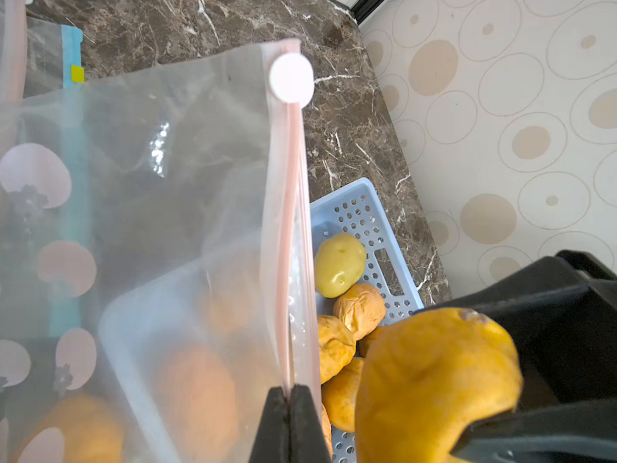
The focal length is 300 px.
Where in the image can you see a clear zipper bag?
(165, 177)

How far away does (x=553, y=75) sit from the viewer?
22.56 inches

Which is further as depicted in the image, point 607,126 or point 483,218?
point 483,218

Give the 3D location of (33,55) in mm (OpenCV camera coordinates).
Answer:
(-235, -141, 236)

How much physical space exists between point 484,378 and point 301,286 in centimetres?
6.7

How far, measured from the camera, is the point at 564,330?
149 millimetres

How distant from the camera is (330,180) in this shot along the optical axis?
1.586 ft

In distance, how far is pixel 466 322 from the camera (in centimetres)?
11.5

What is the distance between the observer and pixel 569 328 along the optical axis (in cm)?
14.7

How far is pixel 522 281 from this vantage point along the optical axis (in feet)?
0.480

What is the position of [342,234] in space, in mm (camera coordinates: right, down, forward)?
(44, 4, 403)

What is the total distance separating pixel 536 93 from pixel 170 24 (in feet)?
2.105

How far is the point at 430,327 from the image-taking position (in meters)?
0.116

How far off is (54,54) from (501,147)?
0.733 meters

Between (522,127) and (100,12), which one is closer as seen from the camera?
(100,12)

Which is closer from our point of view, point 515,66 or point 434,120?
point 515,66

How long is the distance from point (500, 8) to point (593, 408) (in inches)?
28.58

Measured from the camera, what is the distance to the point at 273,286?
4.04 inches
